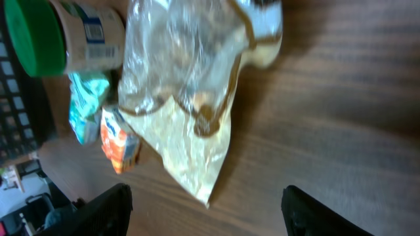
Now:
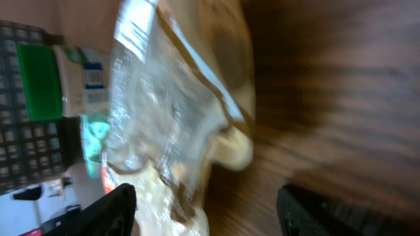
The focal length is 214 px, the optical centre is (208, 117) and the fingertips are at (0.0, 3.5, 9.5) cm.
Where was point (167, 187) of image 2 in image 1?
[188, 115]
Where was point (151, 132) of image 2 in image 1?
[170, 71]
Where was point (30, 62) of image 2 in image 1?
[31, 13]
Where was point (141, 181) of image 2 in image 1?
[160, 118]
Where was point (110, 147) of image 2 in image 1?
[125, 93]
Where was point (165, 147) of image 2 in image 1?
[188, 81]
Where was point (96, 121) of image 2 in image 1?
[93, 79]
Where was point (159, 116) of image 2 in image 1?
[180, 53]
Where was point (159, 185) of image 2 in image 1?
[180, 115]
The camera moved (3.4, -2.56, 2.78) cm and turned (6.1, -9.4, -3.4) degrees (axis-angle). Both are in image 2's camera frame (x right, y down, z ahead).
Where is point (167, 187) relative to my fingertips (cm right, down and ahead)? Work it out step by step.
In image 1: (188, 115)
Lens distortion: small
With the camera's turn undone = (188, 115) rotated by (-6.1, 9.4, 3.4) degrees = (223, 138)
Shift in x = 223 - 167 = 56 px
Pixels from centre = 223 - 208 = 15 px
Depth = (focal length * move right - pixels from centre * move ahead) / shift = (214 * 3.4 - 15 * 2.78) / 56 = (727.6 - 41.7) / 56 = 685.9 / 56 = 12.2 cm
Right of the camera = (x - centre x) * depth / focal length = (167 - 208) * 12.2 / 214 = -2.3 cm
Down from the camera = (y - centre y) * depth / focal length = (187 - 117) * 12.2 / 214 = 4.0 cm
Offset = (right, down, depth) - fingertips = (-2.3, 4.0, 12.2) - (0.0, 3.5, 9.5) = (-2.3, 0.5, 2.7) cm
Between the fingers? no
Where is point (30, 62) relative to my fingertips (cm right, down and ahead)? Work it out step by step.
In image 1: (31, 13)
Lens distortion: small
With the camera's turn undone = (31, 13) rotated by (-6.1, 9.4, 3.4) degrees = (94, 41)
Shift in x = 94 - 30 = 64 px
Pixels from centre = 94 - 208 = -114 px
Depth = (focal length * move right - pixels from centre * move ahead) / shift = (214 * 3.4 - (-114) * 2.78) / 64 = (727.6 - (-316.92)) / 64 = 1044.52 / 64 = 16.3 cm
Right of the camera ≈ -13.8 cm
Down from the camera ≈ -4.2 cm
Offset = (right, down, depth) - fingertips = (-13.8, -4.2, 16.3) - (0.0, 3.5, 9.5) = (-13.8, -7.7, 6.8) cm
Between the fingers? no
